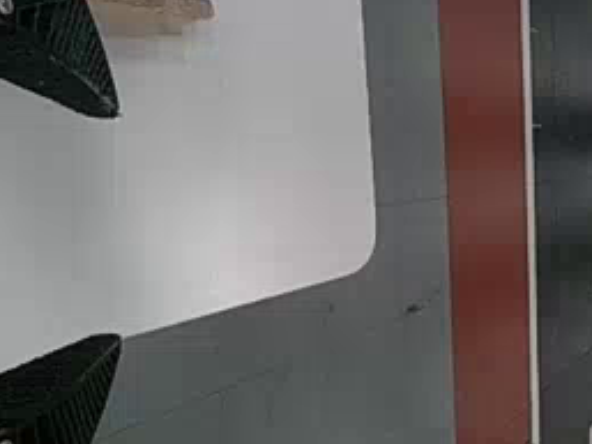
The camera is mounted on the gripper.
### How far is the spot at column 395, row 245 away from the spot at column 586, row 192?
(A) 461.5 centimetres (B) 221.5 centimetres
B

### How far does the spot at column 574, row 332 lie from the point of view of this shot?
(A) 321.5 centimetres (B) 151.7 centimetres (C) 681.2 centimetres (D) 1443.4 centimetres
A

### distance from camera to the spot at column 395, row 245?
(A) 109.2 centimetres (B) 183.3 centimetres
B

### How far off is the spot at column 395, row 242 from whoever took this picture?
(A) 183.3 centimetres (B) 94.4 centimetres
A

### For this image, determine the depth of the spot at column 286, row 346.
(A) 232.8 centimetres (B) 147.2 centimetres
B

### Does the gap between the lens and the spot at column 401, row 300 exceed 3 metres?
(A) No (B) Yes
A

